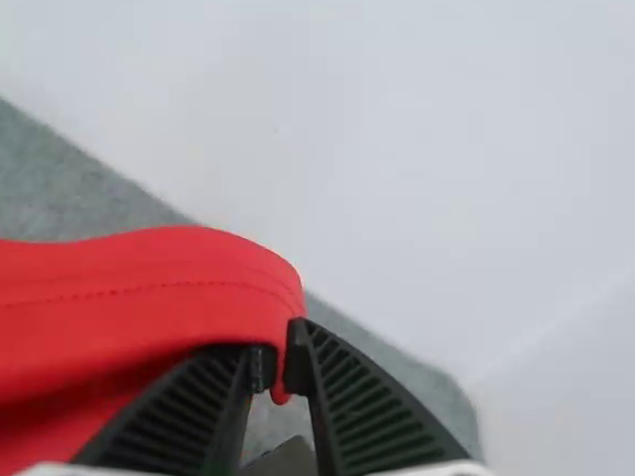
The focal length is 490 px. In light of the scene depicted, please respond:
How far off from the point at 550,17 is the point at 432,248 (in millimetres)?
249

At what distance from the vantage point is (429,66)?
1.389ft

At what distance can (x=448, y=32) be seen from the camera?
0.41 meters

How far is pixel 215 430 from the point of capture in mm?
92

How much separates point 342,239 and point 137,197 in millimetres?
212

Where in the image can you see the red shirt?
(102,286)

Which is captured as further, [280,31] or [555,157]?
[555,157]

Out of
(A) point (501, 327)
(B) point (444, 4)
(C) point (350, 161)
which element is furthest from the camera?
(A) point (501, 327)

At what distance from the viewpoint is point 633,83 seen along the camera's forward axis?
17.18 inches

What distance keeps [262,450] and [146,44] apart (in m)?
0.34

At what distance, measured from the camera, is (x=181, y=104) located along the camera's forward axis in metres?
0.44

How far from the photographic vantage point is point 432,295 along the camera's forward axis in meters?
0.59

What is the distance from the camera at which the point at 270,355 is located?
0.13 metres

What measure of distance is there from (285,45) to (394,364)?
0.38m

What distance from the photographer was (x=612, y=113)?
0.46 meters

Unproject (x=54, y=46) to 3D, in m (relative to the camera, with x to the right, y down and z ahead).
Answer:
(-0.215, -0.157, 0.406)

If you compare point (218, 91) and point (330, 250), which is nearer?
point (218, 91)

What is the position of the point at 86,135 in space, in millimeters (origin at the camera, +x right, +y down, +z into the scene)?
(-210, -93, 450)
